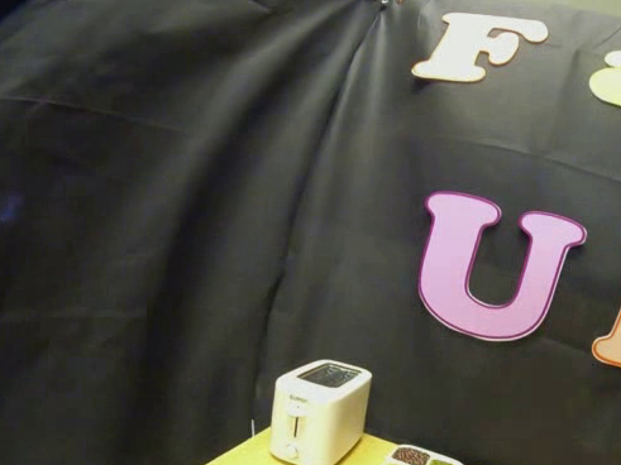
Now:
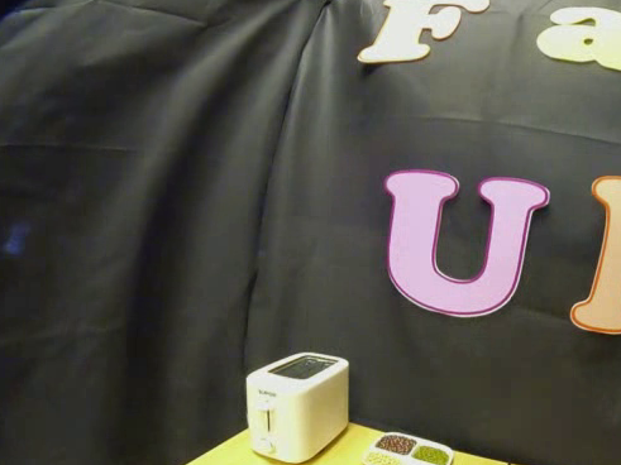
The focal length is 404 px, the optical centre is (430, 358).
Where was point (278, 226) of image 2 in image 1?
[311, 230]
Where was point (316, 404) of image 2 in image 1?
[344, 413]
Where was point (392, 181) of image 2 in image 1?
[434, 201]
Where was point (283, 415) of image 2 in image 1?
[313, 421]
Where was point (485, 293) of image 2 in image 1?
[513, 320]
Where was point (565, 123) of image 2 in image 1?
[607, 167]
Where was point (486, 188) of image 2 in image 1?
[527, 221]
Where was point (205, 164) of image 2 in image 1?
[248, 158]
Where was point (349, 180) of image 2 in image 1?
[387, 193]
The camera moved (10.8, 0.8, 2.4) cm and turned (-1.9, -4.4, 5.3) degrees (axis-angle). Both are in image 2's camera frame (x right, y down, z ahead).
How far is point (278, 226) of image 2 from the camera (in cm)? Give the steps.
Same point in image 1: (311, 230)
Lens distortion: too large to triangulate
Depth by eye ≈ 81.0 cm
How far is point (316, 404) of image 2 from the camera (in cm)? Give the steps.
Same point in image 1: (344, 413)
Lens distortion: too large to triangulate
Depth by eye ≈ 67.9 cm
